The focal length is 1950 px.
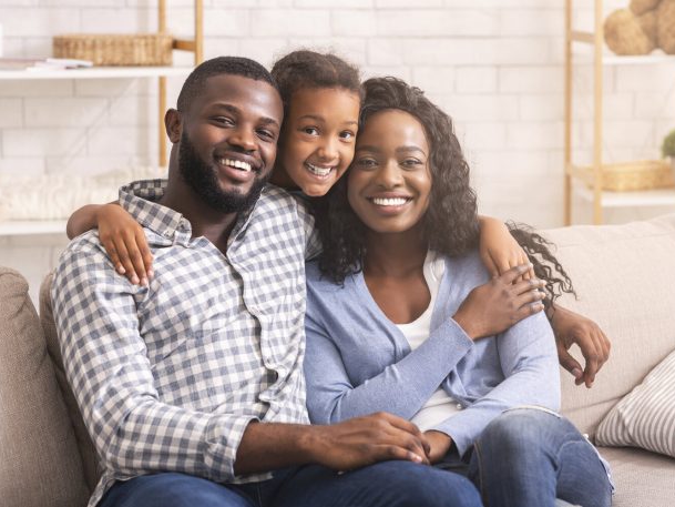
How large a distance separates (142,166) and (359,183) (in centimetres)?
288

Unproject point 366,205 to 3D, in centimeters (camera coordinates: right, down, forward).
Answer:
(5, -9, 353)

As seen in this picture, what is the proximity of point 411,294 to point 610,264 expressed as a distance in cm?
69

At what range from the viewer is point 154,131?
6563 mm

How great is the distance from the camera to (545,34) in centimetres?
691

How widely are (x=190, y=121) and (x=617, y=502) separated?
99cm

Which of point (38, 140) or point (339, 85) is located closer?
point (339, 85)

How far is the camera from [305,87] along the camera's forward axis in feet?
11.5

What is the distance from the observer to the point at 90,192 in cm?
566

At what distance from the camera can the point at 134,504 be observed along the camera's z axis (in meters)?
2.75

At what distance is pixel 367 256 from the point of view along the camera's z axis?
3625mm

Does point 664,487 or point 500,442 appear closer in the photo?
point 500,442

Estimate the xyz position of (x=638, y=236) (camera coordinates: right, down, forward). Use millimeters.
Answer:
(654, -36, 4229)

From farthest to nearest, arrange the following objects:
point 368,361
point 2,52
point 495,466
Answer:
point 2,52 → point 368,361 → point 495,466

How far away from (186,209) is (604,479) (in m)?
0.83

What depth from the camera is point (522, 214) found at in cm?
714

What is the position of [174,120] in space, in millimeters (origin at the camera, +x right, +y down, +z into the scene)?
(-282, -230, 3372)

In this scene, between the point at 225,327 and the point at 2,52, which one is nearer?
the point at 225,327

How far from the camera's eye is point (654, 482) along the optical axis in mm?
3501

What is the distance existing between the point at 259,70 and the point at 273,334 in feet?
1.51

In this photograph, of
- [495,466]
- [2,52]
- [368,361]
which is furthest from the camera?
[2,52]

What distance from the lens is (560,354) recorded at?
3.67 metres

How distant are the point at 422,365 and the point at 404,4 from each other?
3.62m
